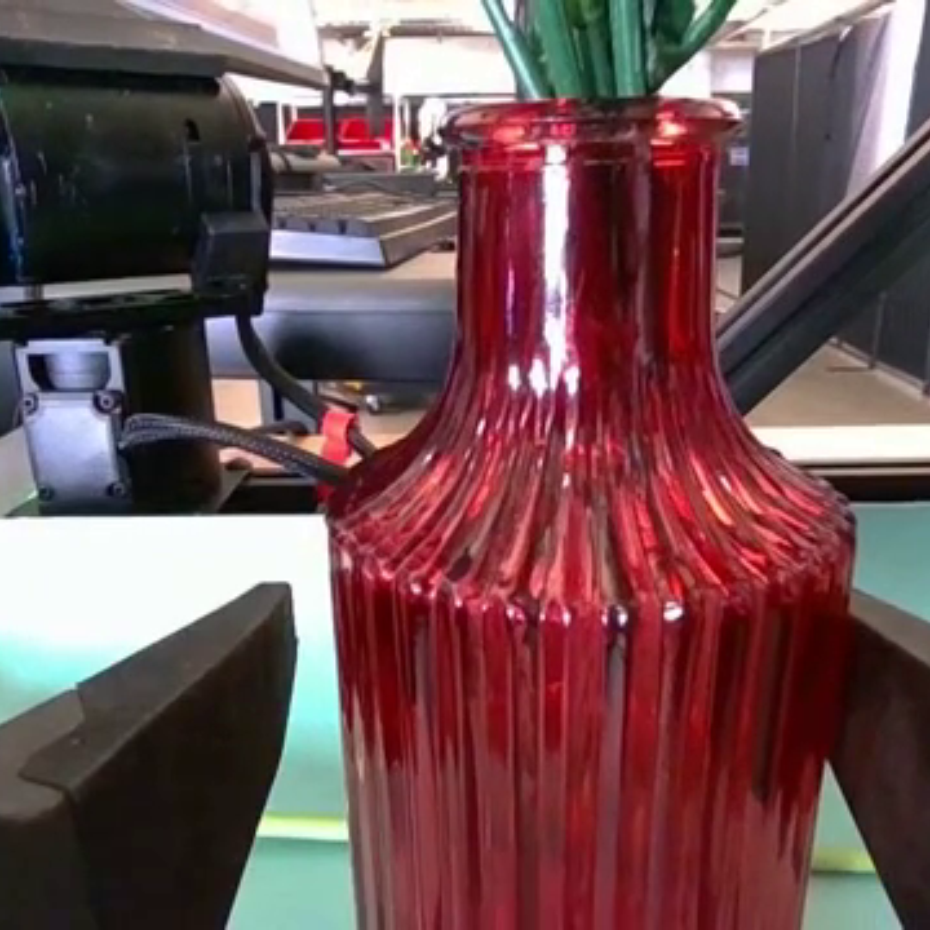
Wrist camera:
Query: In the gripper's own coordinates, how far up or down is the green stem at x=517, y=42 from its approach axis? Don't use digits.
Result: seven centimetres up
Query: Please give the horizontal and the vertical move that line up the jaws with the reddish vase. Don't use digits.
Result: zero centimetres right / two centimetres up
